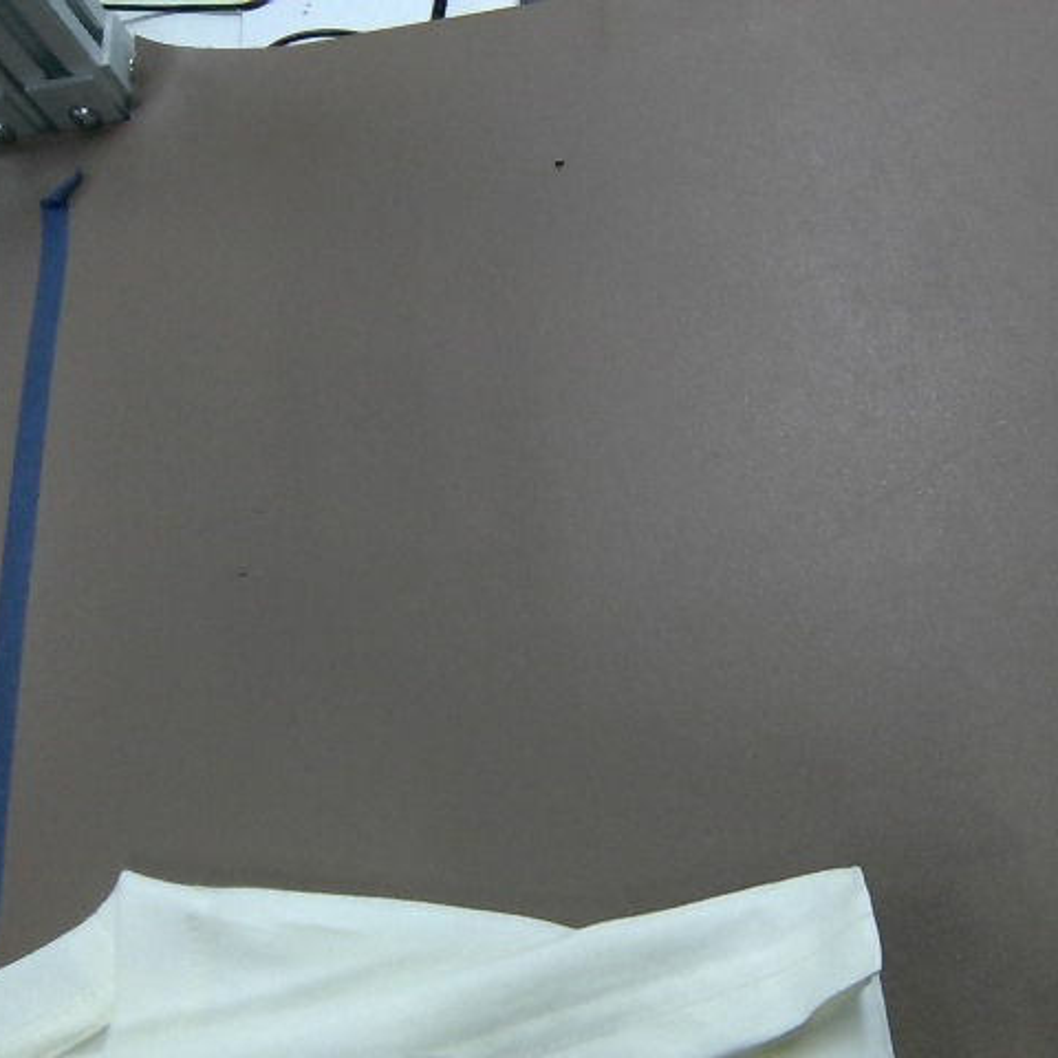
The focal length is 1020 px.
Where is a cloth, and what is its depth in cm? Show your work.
Position in the image: (181, 970)
Edge pixels: (18, 963), (878, 963)
Size in the image = 878 - 18 = 860 px
True size ≈ 23.1 cm
Distance = focal length × true size / size in the image = 1020 × 23.1 / 860 = 27.4 cm
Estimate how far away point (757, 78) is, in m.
0.366
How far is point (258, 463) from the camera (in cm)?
32.8
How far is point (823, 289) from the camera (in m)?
0.333
